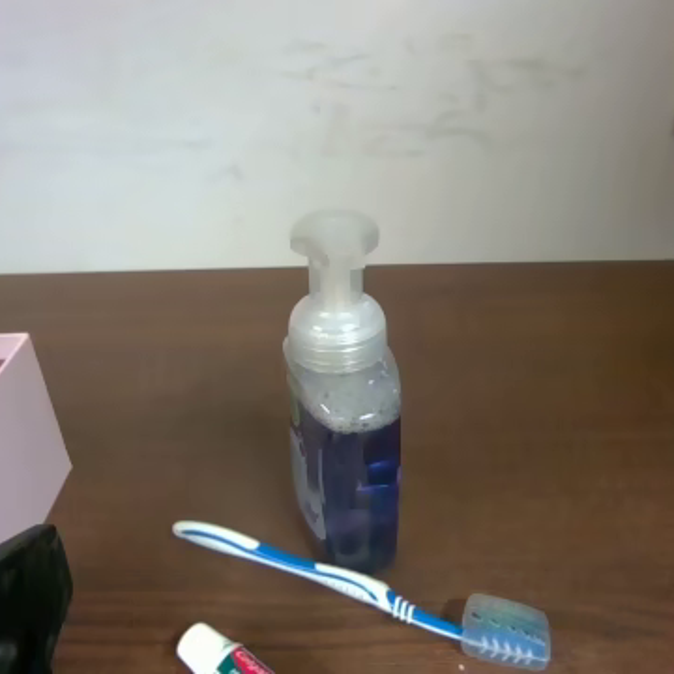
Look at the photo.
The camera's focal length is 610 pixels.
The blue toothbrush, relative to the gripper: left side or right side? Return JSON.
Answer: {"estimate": "right"}
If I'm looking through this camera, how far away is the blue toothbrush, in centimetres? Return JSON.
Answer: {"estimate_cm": 25.0}
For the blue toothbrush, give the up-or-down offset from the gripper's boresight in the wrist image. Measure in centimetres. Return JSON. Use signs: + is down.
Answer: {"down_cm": 14.6}
